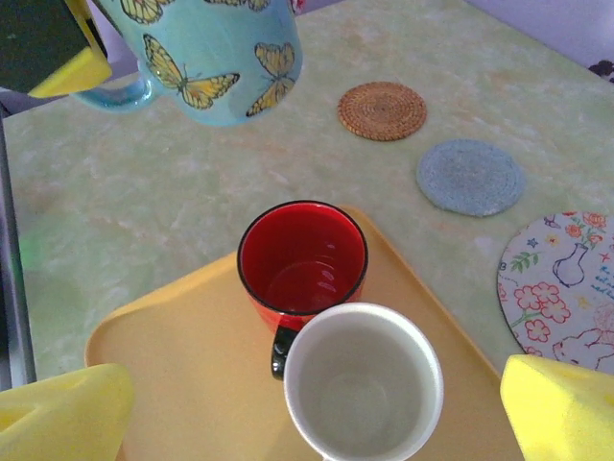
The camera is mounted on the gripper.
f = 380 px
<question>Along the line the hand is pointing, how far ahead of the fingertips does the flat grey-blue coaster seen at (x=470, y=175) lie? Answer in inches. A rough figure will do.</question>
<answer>12 in</answer>
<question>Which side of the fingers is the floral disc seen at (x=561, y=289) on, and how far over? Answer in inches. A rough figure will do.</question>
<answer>8 in right</answer>
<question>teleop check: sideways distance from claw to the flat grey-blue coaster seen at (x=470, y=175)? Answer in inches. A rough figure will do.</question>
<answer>7 in right</answer>
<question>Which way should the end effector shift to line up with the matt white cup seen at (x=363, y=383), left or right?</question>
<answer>Right</answer>
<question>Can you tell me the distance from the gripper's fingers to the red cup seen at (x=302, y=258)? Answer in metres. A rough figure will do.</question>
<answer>0.23 m</answer>
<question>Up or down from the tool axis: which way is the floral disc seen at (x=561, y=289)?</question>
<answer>Down</answer>
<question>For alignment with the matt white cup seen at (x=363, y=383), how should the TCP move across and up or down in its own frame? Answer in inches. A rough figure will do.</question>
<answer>1 in right, 6 in down</answer>
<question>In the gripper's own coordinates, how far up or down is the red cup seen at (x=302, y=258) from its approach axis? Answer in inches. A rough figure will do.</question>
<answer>3 in down</answer>
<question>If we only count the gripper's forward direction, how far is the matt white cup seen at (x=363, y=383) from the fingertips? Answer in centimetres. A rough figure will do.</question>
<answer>13 cm</answer>
